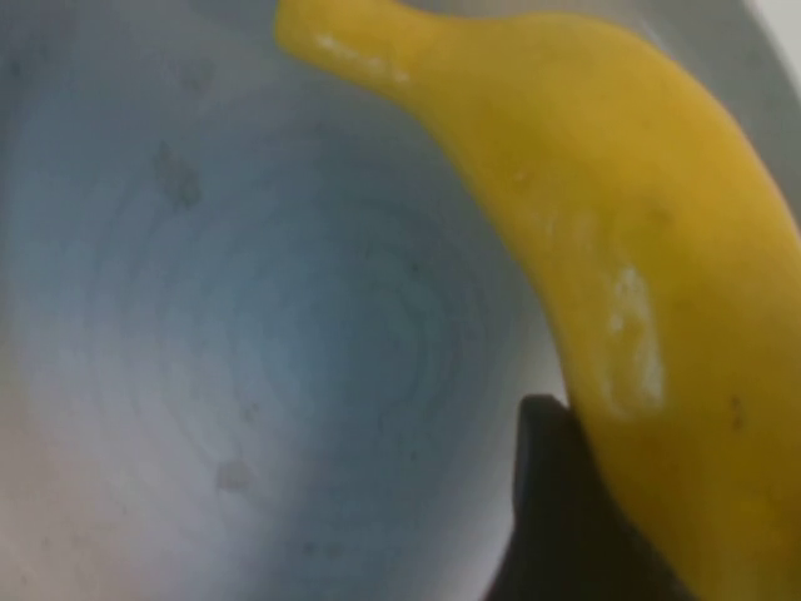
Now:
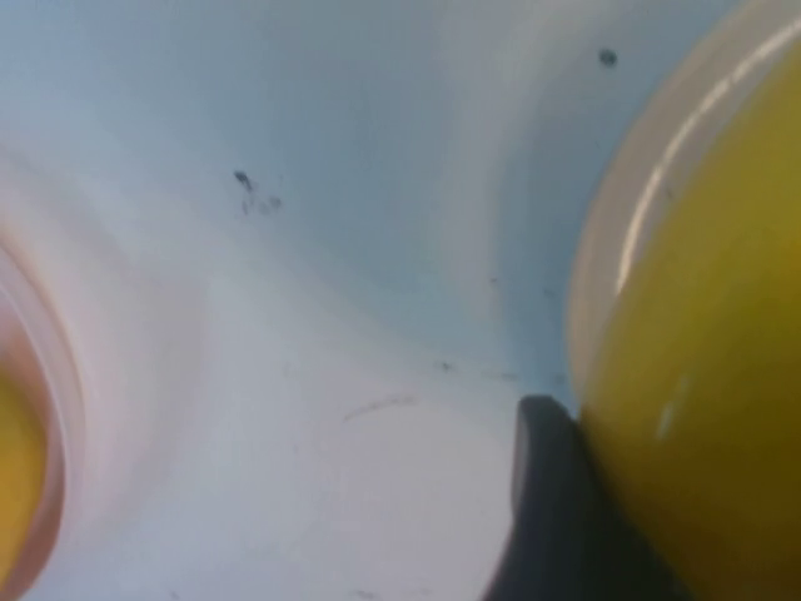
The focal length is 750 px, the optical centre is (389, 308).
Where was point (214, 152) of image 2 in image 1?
out of view
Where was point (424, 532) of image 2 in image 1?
out of view
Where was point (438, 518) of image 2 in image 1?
out of view
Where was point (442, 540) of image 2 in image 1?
out of view
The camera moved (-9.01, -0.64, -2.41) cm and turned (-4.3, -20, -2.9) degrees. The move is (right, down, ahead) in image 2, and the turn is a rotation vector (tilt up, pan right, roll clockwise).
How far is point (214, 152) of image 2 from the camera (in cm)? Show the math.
Same point in image 1: out of view, so can't triangulate
Estimated depth ≈ 21.7 cm
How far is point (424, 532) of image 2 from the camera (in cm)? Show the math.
Same point in image 1: out of view, so can't triangulate
Estimated depth ≈ 24.0 cm
